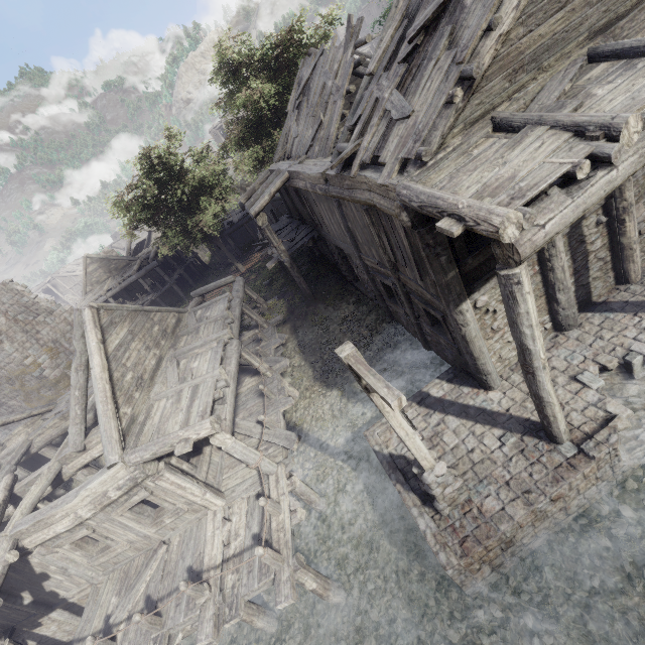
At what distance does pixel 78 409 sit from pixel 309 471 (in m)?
7.98

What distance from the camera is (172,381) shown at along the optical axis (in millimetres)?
10758

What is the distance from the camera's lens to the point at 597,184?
4.66 metres

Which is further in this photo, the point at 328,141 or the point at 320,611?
the point at 328,141

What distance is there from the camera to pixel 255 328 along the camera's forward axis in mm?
17422

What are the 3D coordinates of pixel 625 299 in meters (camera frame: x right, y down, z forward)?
(7.95, -0.60, 8.47)

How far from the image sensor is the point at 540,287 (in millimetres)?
8094

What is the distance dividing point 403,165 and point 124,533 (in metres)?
14.3

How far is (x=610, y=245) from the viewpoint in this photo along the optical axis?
27.2 feet

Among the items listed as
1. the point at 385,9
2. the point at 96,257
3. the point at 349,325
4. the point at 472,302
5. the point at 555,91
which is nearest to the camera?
the point at 555,91

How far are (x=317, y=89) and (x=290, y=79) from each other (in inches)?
340

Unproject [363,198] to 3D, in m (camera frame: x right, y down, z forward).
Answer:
(1.02, -3.11, 8.06)

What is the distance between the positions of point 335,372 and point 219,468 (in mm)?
5753

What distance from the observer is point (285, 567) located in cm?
723

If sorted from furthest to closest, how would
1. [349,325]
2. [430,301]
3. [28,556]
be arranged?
1. [349,325]
2. [28,556]
3. [430,301]

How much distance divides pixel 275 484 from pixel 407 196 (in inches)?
316

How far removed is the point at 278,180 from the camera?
14.0m

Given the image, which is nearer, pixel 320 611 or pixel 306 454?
pixel 320 611

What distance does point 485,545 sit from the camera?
632 cm

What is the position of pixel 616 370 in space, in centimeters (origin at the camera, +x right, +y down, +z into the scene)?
(692, 113, 760)

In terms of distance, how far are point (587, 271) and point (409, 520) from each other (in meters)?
8.08

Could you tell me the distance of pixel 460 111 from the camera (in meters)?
5.88

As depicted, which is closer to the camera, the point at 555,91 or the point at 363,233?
the point at 555,91
